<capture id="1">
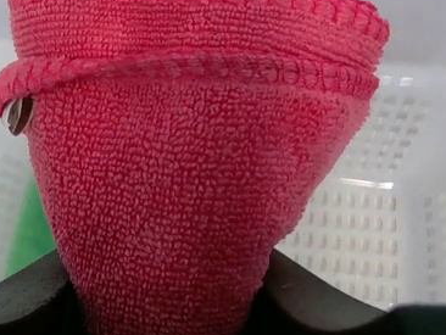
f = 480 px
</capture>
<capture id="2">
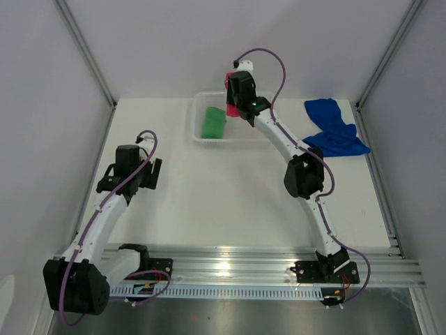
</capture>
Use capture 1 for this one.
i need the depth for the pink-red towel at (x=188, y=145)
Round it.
It's roughly 8 cm from the lens.
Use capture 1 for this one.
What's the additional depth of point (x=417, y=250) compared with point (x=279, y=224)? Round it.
by 25 cm
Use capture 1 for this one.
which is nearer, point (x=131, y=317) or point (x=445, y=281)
It looks like point (x=131, y=317) is nearer.
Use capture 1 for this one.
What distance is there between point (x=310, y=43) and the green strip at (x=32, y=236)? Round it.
Estimated: 25 cm.
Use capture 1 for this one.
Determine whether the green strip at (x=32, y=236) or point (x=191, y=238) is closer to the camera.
Point (x=191, y=238), it seems.
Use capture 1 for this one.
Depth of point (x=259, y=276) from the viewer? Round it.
Around 9 cm.
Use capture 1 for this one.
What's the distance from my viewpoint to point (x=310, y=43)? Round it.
Point (x=310, y=43) sits about 9 cm away.
